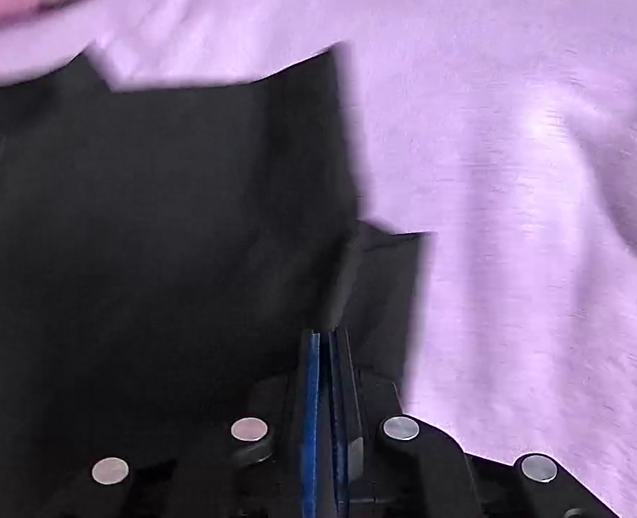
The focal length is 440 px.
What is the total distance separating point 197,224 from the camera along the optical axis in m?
0.188

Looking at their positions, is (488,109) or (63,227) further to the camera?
(488,109)

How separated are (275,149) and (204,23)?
0.746 ft

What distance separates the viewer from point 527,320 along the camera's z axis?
18.3 cm

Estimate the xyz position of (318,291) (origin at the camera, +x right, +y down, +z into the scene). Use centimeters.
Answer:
(0.0, 1.3, 17.7)

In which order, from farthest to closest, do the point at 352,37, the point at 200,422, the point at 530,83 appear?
the point at 352,37 > the point at 530,83 > the point at 200,422

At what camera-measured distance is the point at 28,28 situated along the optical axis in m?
0.467

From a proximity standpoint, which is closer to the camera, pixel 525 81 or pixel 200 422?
pixel 200 422

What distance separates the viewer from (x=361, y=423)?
0.261ft

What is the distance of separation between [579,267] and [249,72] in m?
0.255

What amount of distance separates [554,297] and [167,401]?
0.568 ft

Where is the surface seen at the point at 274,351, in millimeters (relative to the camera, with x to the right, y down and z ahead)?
(-17, 35, 165)

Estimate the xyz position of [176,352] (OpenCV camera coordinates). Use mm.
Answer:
(-56, 37, 165)

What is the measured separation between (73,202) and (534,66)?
27.1 cm

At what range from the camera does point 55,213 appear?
0.606 ft

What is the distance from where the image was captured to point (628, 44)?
0.673 ft

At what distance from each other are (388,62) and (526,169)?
4.63 inches

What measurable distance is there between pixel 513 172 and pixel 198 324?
0.560 feet

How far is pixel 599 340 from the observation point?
0.164 m

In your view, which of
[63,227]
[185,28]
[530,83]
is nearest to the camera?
[63,227]

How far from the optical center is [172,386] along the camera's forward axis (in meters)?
0.161

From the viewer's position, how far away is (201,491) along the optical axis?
0.193 feet
